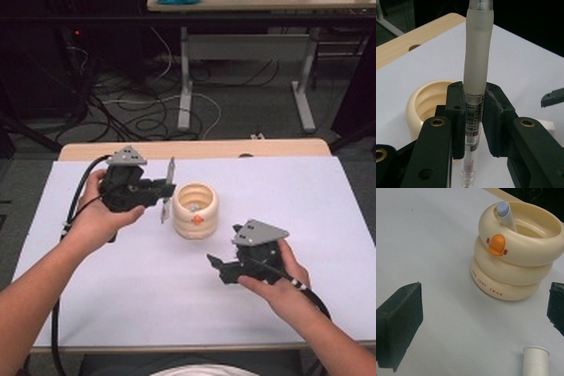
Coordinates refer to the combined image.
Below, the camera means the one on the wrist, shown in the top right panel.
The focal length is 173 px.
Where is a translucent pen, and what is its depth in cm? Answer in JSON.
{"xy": [475, 80], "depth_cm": 9.2}
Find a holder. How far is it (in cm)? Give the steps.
Location: (425, 103)
Endpoints: (408, 123), (445, 80)
Apparent span = sqrt((445 - 408)^2 + (123 - 80)^2) = 57 px
True span ≈ 7.9 cm
Depth = focal length * true span / apparent span = 173 * 7.9 / 57 = 24.0 cm
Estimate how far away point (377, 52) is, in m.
0.449
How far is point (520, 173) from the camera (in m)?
0.069
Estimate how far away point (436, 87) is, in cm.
25.4
